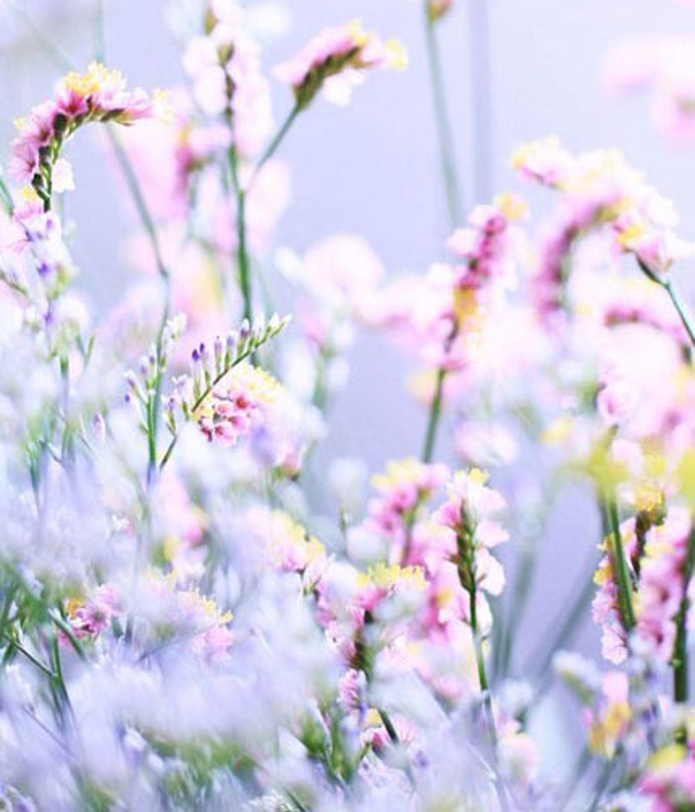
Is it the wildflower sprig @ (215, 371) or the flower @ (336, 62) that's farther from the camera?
flower

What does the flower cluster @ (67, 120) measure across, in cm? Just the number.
2.4

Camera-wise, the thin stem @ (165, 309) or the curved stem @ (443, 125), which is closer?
thin stem

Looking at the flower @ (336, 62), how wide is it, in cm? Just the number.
2.3

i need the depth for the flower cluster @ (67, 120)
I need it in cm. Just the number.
62.4

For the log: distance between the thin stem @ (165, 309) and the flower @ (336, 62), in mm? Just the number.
107

